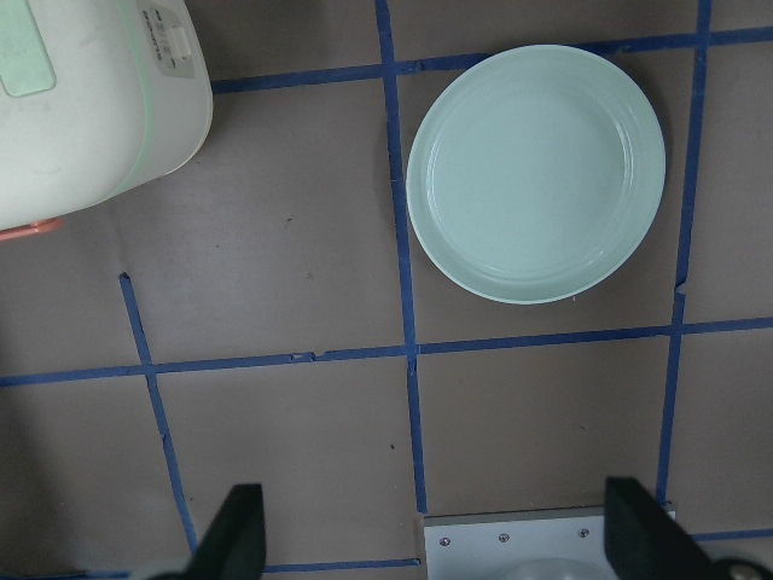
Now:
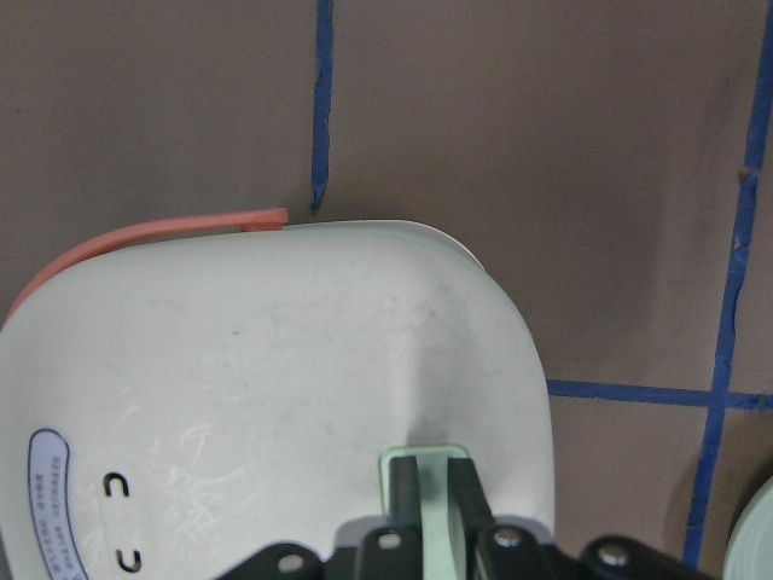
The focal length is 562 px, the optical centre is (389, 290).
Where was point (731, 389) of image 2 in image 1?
[396, 59]
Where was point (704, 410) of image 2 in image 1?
[381, 80]
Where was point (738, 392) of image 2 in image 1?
[402, 60]
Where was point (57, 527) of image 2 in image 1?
out of view
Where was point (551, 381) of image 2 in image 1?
[261, 78]
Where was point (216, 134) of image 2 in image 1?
out of view
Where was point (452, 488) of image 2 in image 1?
on the gripper
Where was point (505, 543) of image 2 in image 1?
on the gripper
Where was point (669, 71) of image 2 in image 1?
out of view
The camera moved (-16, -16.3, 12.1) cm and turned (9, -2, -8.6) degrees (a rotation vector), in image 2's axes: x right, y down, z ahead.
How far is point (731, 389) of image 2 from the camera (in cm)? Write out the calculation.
Match in image 1: (396, 59)
Lens distortion: small
With the camera's turn undone = (396, 59) rotated by (-9, 2, 8.6) degrees = (441, 161)
Parallax in x = 441 - 731 = -290 px
Pixels from centre = 441 - 389 = 52 px
Depth = (focal length * move right - pixels from centre * move ahead) / parallax = (562 * (-16) - 52 * 12.1) / (-290) = (-8992 - 629.2) / (-290) = -9621.2 / (-290) = 33.2 cm
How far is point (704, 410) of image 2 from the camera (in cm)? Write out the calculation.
Match in image 1: (381, 80)
Lens distortion: small
With the camera's turn undone = (381, 80) rotated by (-9, 2, 8.6) degrees = (424, 178)
Parallax in x = 424 - 704 = -280 px
Pixels from centre = 424 - 389 = 35 px
Depth = (focal length * move right - pixels from centre * move ahead) / parallax = (562 * (-16) - 35 * 12.1) / (-280) = (-8992 - 423.5) / (-280) = -9415.5 / (-280) = 33.6 cm
